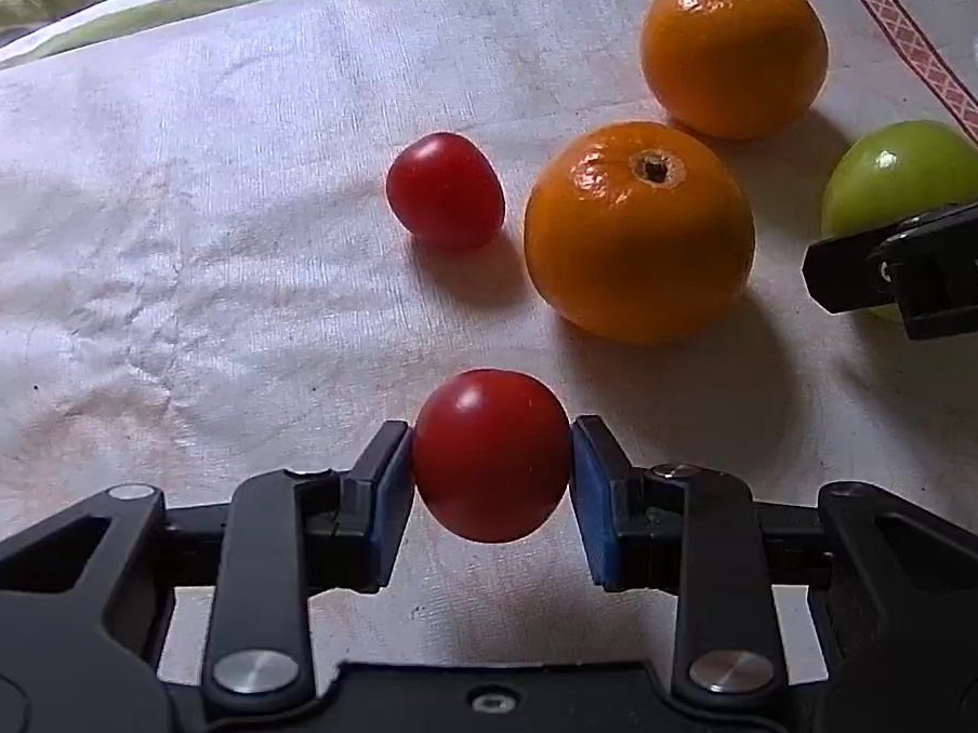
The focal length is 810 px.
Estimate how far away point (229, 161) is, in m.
0.260
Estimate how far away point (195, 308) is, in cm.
22.1
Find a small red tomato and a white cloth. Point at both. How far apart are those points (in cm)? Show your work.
Small red tomato: pixel (491, 451), depth ≈ 13.4 cm
White cloth: pixel (172, 280), depth ≈ 22.9 cm
Difference across the image ≈ 9.9 cm
Depth difference = 22.9 − 13.4 = 9.5 cm
Straight-line distance = √(difference across the image² + depth difference²) = √(9.9² + 9.5²) = 13.7 cm
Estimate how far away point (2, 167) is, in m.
0.266
